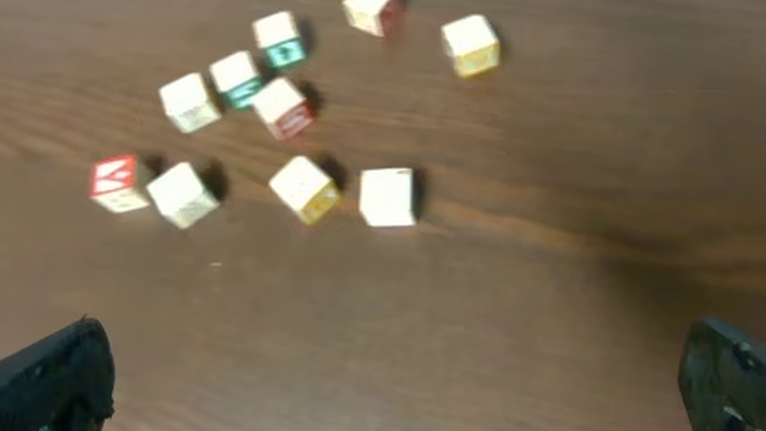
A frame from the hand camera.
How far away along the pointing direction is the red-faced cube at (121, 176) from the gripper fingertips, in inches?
12.0 in along the approach axis.
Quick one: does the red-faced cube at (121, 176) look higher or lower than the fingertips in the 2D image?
The red-faced cube at (121, 176) is higher in the 2D image.
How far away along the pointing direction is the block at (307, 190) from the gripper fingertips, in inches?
10.7 in along the approach axis.
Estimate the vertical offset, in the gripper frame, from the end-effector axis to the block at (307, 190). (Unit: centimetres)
The up/down offset of the block at (307, 190) from the tool axis, in gripper coordinates, is 10.9 cm down.
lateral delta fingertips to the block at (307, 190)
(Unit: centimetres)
5.5 cm to the left, more or less.
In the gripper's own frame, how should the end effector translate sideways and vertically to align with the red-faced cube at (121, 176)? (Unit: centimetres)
The in-plane displacement from the gripper axis to the red-faced cube at (121, 176) amounts to 19.6 cm to the left and 11.5 cm down.
